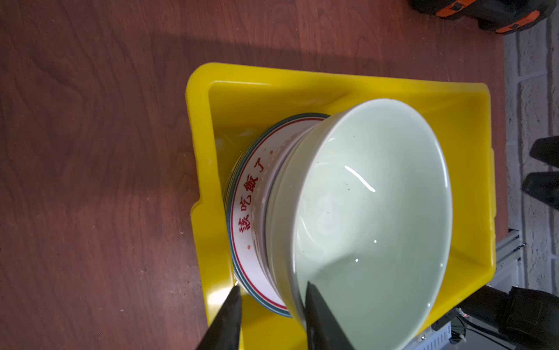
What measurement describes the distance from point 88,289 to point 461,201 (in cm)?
46.1

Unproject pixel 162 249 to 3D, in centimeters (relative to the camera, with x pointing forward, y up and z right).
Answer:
(19.6, -6.2, -11.2)

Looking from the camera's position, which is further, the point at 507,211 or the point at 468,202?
the point at 507,211

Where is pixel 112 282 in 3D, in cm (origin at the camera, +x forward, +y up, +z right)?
(18.0, -8.6, -14.9)

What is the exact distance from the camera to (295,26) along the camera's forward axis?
0.25 metres

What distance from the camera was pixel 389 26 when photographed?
0.32 meters

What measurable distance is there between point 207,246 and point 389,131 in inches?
5.59

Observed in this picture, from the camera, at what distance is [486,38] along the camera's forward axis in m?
0.45

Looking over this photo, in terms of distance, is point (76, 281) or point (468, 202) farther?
point (468, 202)

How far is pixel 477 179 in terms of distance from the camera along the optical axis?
0.27 metres

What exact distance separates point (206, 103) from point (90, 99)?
5.28 inches

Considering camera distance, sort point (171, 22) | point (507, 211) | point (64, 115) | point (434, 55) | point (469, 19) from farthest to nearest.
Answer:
point (507, 211), point (469, 19), point (434, 55), point (171, 22), point (64, 115)

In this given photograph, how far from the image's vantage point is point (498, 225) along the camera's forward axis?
0.49 m

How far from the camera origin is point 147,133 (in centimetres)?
18.9

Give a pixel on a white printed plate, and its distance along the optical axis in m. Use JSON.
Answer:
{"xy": [244, 218], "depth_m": 0.181}

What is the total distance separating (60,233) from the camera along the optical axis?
165 mm

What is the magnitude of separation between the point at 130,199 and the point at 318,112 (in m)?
0.20

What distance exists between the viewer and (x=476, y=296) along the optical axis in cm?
36.2
